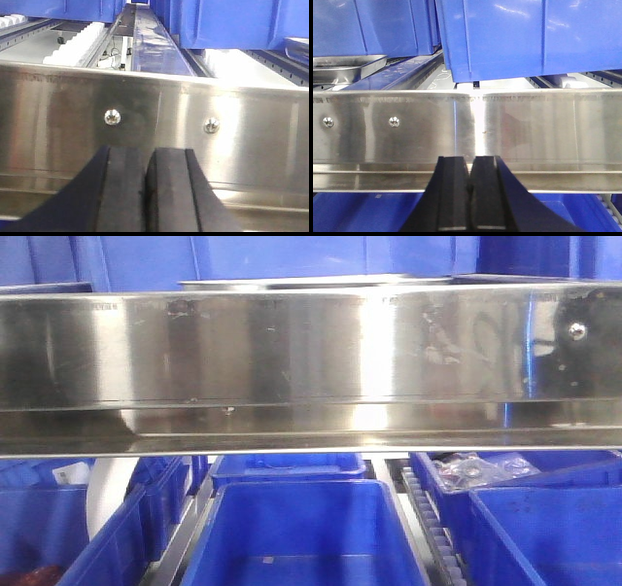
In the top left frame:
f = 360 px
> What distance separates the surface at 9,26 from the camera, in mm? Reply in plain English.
The camera sees the surface at 9,26 at a depth of 590 millimetres.
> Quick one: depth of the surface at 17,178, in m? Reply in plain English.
In this image, the depth of the surface at 17,178 is roughly 0.214 metres.
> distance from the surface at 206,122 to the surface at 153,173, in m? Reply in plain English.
The surface at 206,122 and the surface at 153,173 sit about 0.117 metres from each other.
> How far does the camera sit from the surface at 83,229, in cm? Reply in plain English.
The range from the camera to the surface at 83,229 is 7.0 centimetres.
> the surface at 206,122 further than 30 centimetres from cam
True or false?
False.
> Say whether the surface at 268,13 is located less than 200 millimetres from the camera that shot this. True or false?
False.
